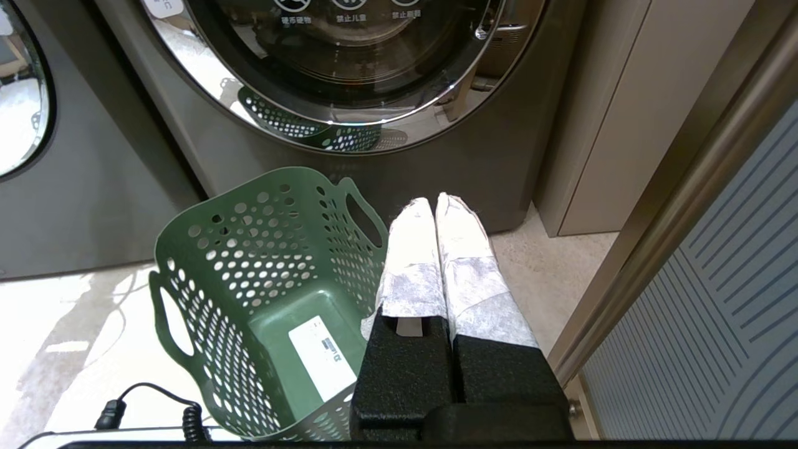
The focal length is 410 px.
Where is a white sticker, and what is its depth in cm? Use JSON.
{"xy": [324, 358], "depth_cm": 74.2}
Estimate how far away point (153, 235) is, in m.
0.845
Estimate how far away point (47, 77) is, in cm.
57.5
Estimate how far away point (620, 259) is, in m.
0.432
